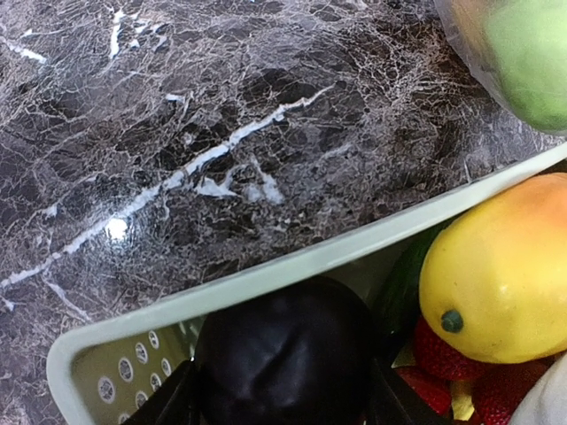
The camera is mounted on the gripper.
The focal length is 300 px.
1. Tell me how far into the scene the spot at pixel (292, 227) sits, measured from the camera. Use centimeters. Roughly is fine.
~15 cm
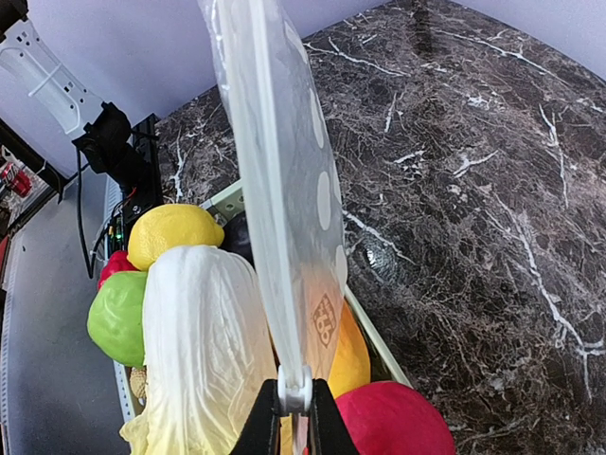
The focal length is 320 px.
2. Tell me how far into the scene the spot at pixel (238, 323) sits, measured from the camera. Use centimeters. Roughly is fine.
~17 cm
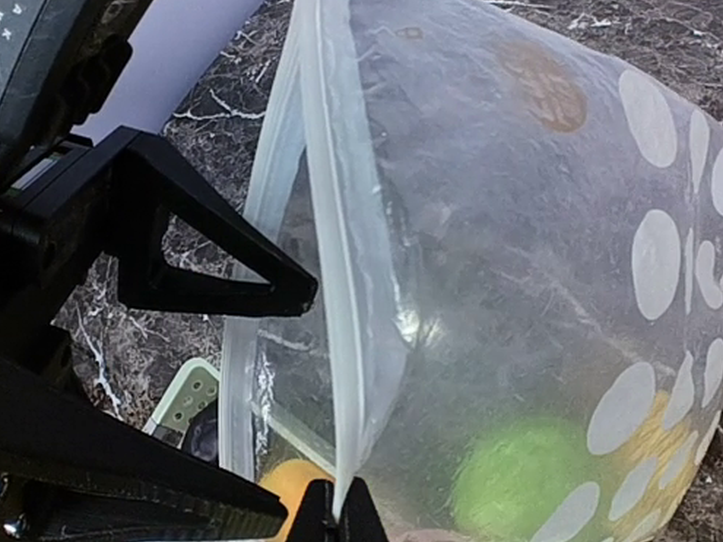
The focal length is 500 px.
3. Tell me how far into the scene the spot at pixel (307, 287) sits, measured from the camera. Use centimeters. Roughly is fine.
~17 cm
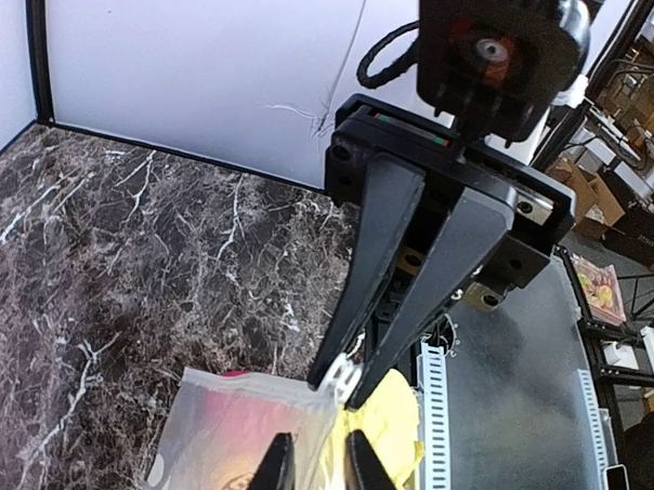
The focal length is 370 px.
4. Tell me how far into the scene the spot at pixel (34, 8) sits, measured from the camera. Use centimeters. Roughly is fine.
~44 cm
